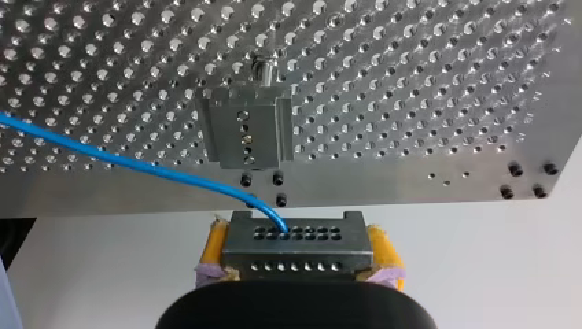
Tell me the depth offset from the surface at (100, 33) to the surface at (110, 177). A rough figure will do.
10 centimetres.
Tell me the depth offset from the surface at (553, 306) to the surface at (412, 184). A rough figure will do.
-40 centimetres.
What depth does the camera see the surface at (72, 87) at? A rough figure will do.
32 centimetres.
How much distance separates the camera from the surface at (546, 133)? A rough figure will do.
34 centimetres.
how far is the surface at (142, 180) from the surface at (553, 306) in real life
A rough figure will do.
78 centimetres.
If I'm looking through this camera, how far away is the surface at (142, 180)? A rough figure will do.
38 centimetres.
